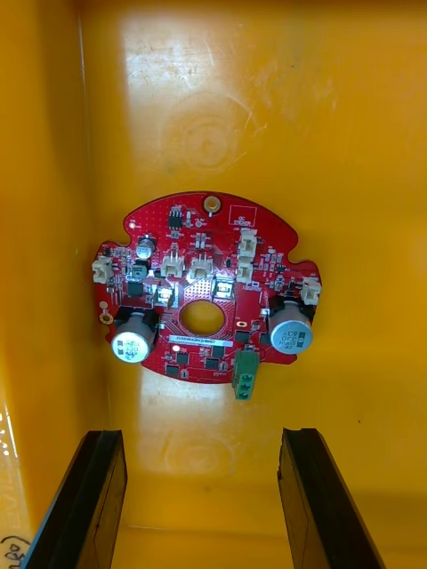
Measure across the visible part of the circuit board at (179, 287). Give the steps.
Physical size ≈ 8.6 cm
Edge pixels: (96, 287), (310, 287)
Apparent size = 310 − 96 = 214 px
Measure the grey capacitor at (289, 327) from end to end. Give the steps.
Physical size ≈ 2.0 cm
Edge pixels: (286, 302), (293, 353)
Apparent size = √((293 − 286)² + (353 − 302)²) = 51 px
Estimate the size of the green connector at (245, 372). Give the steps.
Physical size ≈ 2.1 cm
Edge pixels: (242, 399), (248, 351)
Apparent size = √((248 − 242)² + (399 − 351)²) = 48 px
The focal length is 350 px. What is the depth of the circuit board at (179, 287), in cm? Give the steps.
Depth = focal length × physical size / apparent size = 350 × 8.6 / 214 = 14.1 cm
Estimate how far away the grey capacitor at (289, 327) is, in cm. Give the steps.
Depth = focal length × physical size / apparent size = 350 × 2.0 / 51 = 13.7 cm
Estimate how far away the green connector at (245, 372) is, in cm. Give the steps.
Depth = focal length × physical size / apparent size = 350 × 2.1 / 48 = 15.3 cm
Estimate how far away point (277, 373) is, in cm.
16.5
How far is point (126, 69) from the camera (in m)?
0.127
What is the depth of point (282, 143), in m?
0.132
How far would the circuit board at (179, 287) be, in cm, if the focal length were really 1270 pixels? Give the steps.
Depth = focal length × physical size / apparent size = 1270 × 8.6 / 214 = 51.0 cm
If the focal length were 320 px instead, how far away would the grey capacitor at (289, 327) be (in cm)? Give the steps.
Depth = focal length × physical size / apparent size = 320 × 2.0 / 51 = 12.5 cm
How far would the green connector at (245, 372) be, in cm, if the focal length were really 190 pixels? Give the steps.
Depth = focal length × physical size / apparent size = 190 × 2.1 / 48 = 8.3 cm
